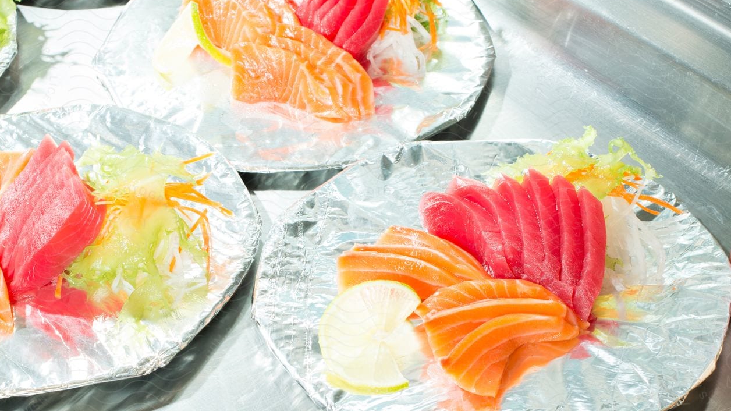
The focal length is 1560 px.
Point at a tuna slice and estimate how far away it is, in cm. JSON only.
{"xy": [43, 221], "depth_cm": 82.4}
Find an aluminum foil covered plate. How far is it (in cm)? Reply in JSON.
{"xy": [546, 397], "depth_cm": 77.0}
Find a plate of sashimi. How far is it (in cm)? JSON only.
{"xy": [496, 296], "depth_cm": 79.3}
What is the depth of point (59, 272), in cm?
83.9
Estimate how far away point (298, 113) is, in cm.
95.2
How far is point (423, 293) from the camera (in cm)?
80.8
